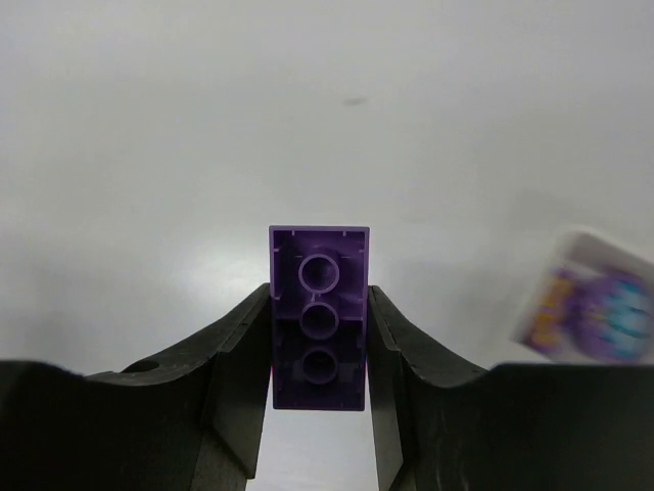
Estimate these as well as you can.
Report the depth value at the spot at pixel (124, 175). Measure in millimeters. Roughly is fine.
400

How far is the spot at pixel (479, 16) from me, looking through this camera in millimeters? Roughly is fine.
356

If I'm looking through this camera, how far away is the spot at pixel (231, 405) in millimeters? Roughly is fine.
84

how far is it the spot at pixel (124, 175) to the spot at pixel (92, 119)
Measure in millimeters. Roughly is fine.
77

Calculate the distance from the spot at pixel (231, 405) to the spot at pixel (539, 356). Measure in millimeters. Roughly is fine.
254

